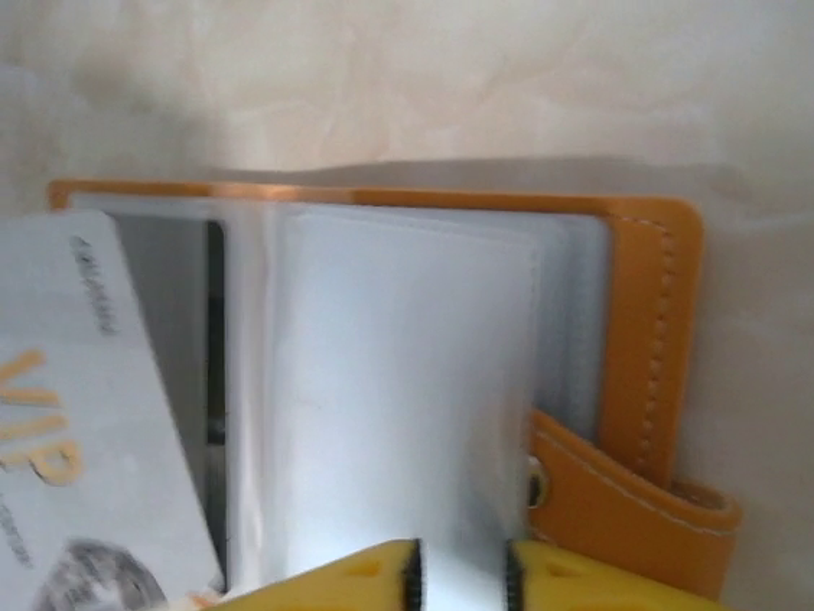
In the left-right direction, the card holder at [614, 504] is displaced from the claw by 2 cm right.
